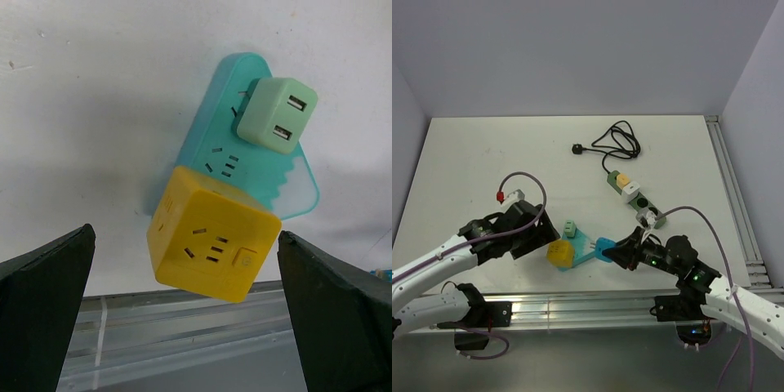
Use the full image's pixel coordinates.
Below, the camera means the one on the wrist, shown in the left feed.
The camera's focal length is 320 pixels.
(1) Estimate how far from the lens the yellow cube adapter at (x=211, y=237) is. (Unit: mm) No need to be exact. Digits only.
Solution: 177
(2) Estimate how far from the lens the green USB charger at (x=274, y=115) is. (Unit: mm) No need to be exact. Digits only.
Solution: 179
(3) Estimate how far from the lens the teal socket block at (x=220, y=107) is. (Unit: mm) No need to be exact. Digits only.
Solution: 213
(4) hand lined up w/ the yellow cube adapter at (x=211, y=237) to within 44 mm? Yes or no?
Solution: yes
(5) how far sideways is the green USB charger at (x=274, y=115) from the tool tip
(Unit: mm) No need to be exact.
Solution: right by 48
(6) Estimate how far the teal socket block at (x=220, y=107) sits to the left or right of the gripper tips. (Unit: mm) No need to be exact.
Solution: right by 19
